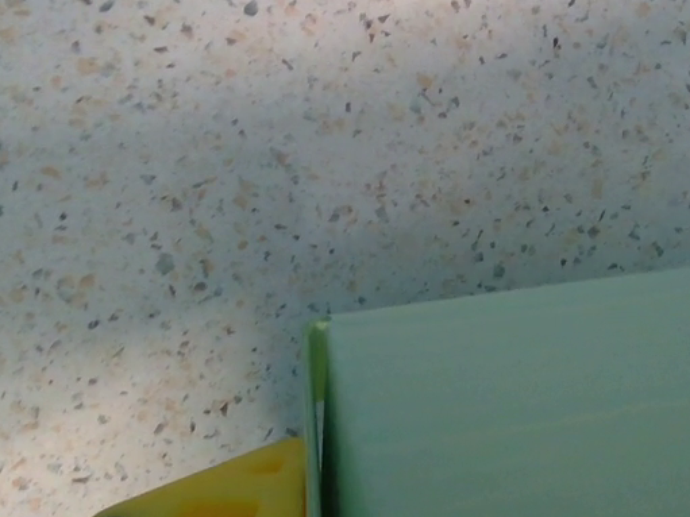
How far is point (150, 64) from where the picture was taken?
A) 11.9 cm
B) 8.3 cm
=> A
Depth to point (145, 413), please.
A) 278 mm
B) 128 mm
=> B
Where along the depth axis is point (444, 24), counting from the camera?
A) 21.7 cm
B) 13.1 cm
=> B
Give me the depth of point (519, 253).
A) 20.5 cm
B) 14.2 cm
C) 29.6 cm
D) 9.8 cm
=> B
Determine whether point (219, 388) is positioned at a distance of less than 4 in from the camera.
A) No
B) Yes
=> A
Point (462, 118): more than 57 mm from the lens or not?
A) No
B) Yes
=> B
